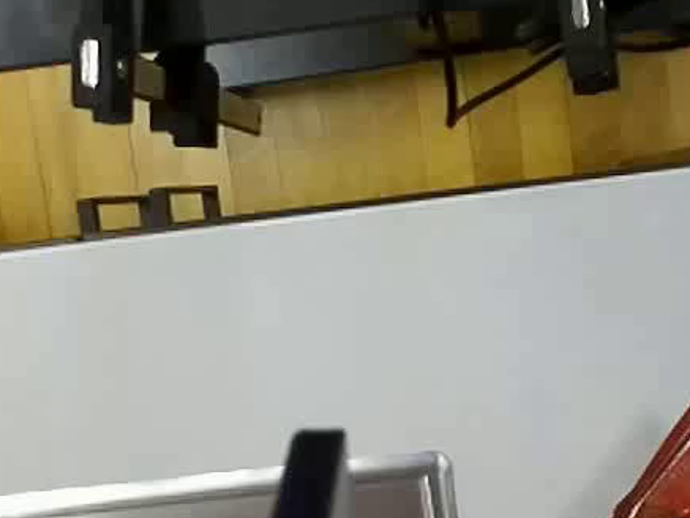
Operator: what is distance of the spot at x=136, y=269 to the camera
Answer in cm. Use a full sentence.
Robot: The spot at x=136, y=269 has a depth from the camera of 54.1 cm.
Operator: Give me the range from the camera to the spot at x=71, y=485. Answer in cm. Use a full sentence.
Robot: The spot at x=71, y=485 is at a depth of 55.4 cm.
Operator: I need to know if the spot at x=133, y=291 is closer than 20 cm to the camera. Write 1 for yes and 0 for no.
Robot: 0
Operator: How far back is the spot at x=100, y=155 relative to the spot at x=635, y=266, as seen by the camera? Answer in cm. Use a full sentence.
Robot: The depth of the spot at x=100, y=155 minus the depth of the spot at x=635, y=266 comes out to 97.7 cm.
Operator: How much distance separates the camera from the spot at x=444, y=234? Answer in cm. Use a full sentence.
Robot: Along the camera's viewing axis, the spot at x=444, y=234 is 51.4 cm out.
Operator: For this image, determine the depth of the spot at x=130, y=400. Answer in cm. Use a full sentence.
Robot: In camera coordinates, the spot at x=130, y=400 has a depth of 54.6 cm.
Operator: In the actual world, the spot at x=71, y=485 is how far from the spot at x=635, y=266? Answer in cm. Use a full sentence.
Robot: The distance from the spot at x=71, y=485 to the spot at x=635, y=266 is 28.2 cm.
